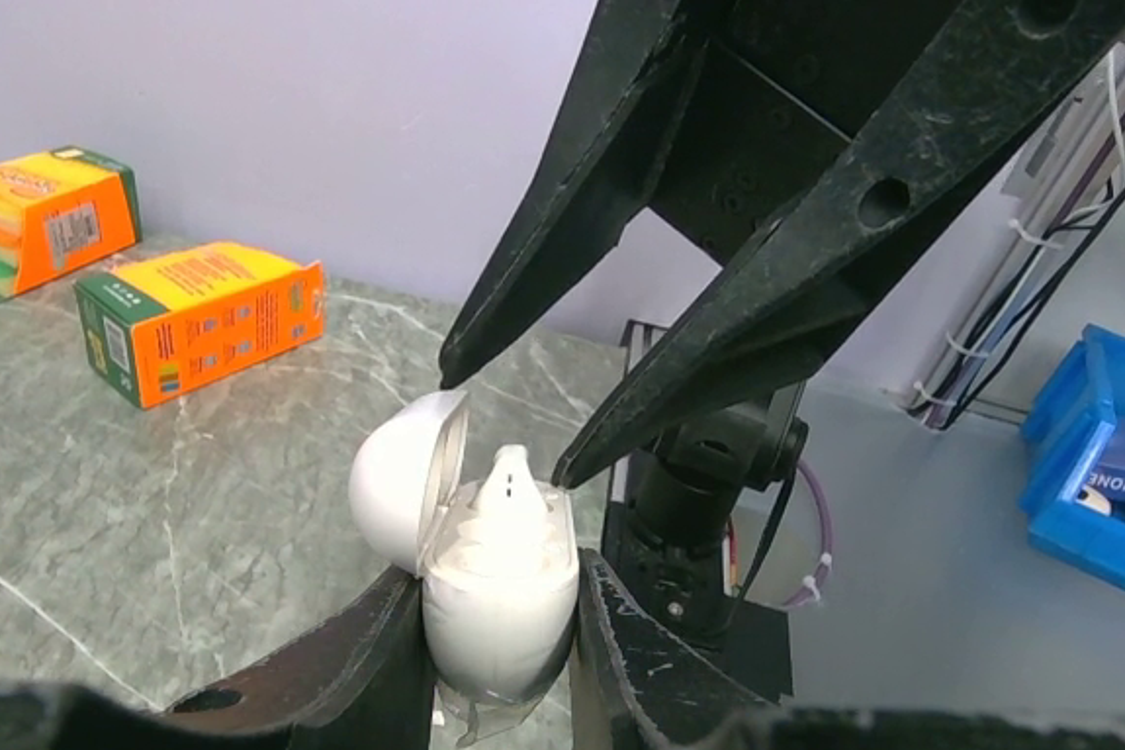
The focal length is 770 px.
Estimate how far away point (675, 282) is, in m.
0.732
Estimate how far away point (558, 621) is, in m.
0.112
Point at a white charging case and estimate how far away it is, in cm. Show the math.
Position in the image: (492, 543)
Edges: (406, 408), (554, 677)
Size in pixels = √((554 − 406)² + (677 − 408)²) = 307 px
Physical size ≈ 4.8 cm
Depth = focal length × physical size / size in pixels = 770 × 4.8 / 307 = 12.0 cm
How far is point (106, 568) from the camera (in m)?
0.427
